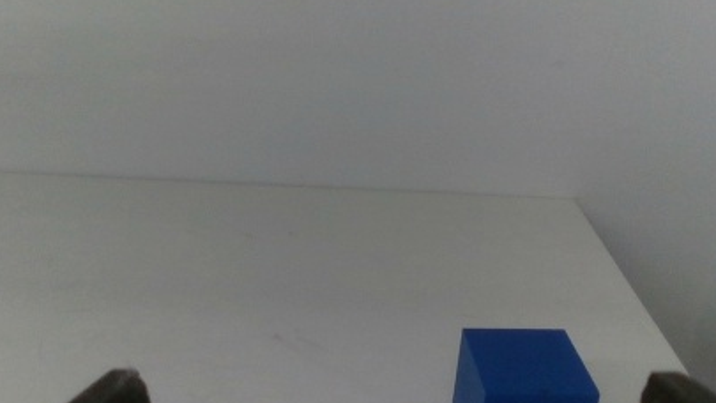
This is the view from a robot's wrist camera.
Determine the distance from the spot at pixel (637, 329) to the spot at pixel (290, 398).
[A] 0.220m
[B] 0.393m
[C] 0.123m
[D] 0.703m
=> A
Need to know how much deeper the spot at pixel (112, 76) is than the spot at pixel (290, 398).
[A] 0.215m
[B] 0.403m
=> A
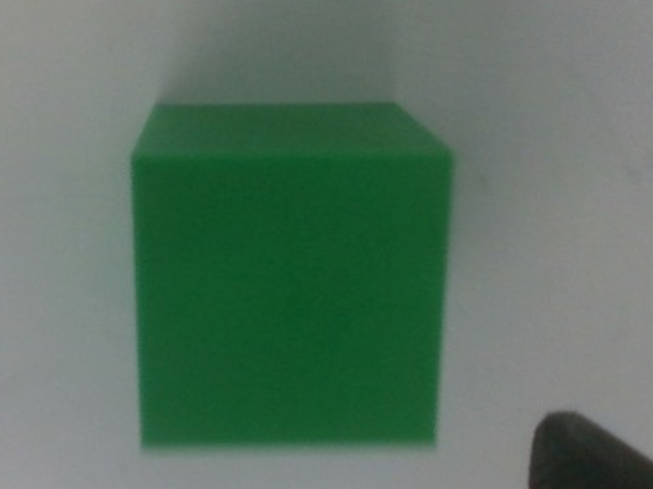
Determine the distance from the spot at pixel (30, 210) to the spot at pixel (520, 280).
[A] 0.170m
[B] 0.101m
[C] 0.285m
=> B
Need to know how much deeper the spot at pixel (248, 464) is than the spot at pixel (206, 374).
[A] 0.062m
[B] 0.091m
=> A
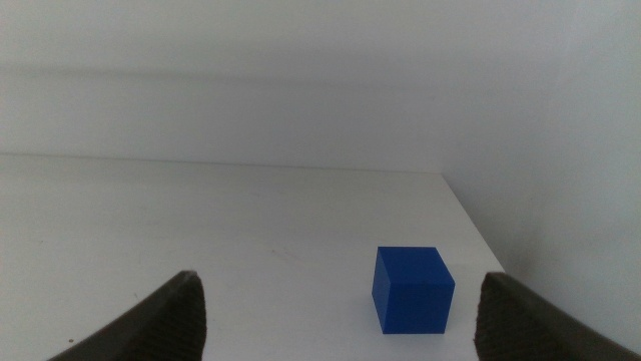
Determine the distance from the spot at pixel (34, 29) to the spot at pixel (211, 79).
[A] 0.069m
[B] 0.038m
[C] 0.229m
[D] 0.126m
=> C
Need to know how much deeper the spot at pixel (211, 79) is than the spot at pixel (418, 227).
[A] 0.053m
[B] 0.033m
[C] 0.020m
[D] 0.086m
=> D
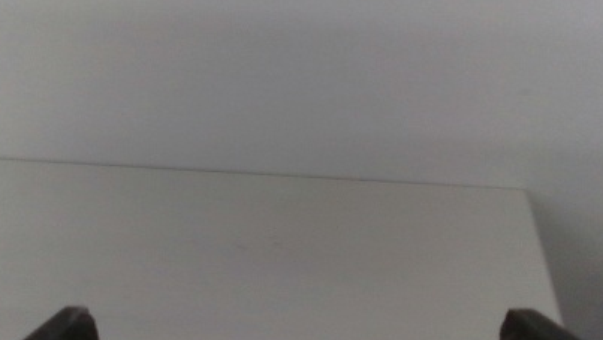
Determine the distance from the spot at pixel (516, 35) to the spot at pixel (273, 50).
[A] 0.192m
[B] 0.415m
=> A
